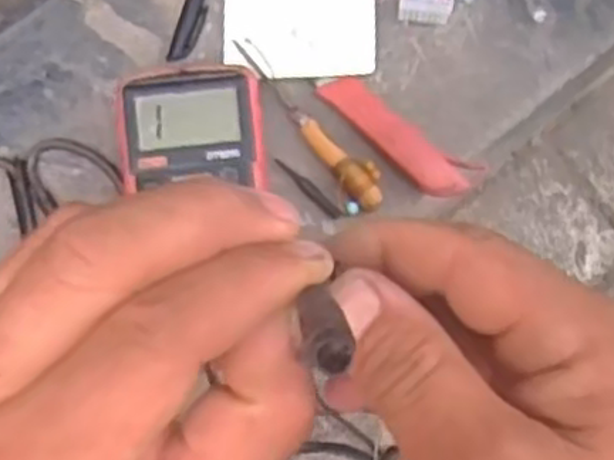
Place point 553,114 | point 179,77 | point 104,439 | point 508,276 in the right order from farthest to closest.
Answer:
1. point 553,114
2. point 179,77
3. point 508,276
4. point 104,439

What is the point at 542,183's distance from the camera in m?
0.78

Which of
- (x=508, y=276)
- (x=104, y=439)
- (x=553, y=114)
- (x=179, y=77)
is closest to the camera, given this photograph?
(x=104, y=439)

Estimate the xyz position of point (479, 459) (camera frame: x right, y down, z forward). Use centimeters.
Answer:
(4.0, 5.4, 21.0)

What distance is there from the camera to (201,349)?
20.5cm

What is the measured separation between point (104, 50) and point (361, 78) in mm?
170

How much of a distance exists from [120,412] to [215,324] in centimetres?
2.8

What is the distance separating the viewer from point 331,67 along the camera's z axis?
0.60m

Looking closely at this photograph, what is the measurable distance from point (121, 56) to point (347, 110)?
15.3cm

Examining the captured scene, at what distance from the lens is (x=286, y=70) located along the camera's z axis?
23.39 inches

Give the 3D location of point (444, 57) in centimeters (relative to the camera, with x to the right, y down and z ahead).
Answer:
(9.3, -11.7, 61.2)

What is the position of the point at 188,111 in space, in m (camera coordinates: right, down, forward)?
(-0.073, -0.073, 0.567)

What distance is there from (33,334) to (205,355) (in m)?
0.04

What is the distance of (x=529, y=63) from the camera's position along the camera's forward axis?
0.61m

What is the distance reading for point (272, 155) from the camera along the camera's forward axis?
0.59m

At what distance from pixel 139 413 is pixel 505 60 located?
0.47 meters

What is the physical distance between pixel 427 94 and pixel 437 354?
1.315 ft

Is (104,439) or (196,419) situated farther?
(196,419)

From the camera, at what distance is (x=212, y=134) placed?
56.6 centimetres

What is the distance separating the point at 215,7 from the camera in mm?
609

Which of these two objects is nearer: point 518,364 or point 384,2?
point 518,364

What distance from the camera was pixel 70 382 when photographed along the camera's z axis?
195 mm

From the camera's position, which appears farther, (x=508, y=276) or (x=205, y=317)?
(x=508, y=276)
